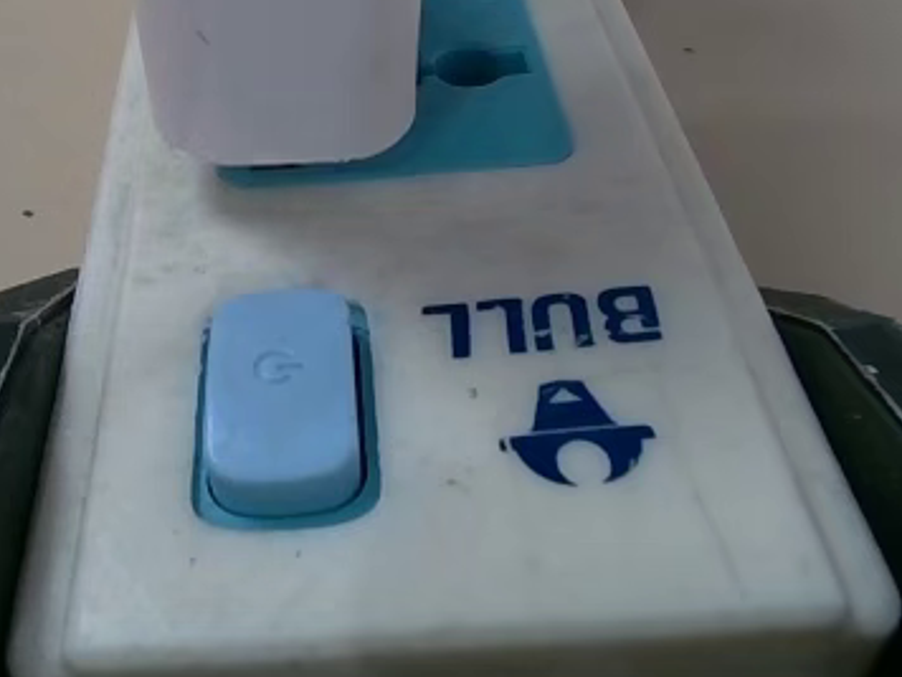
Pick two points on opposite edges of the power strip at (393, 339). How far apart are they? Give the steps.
Actual size ≈ 5.7 cm
Endpoints: (39, 504), (707, 193)
Apparent size = √((707 − 39)² + (504 − 193)²) = 737 px
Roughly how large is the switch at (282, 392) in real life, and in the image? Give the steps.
Actual size ≈ 1.6 cm
Endpoints: (282, 290), (282, 515)
Apparent size = 515 − 290 = 225 px
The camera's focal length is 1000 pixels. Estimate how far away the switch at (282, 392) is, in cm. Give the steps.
Distance = focal length × actual size ÷ apparent size = 1000 × 1.6 ÷ 225 = 7.1 cm
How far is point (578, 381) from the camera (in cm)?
7.0
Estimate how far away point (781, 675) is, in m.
0.061
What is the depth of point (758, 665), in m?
0.061
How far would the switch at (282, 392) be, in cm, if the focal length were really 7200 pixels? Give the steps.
Distance = focal length × actual size ÷ apparent size = 7200 × 1.6 ÷ 225 = 51.2 cm
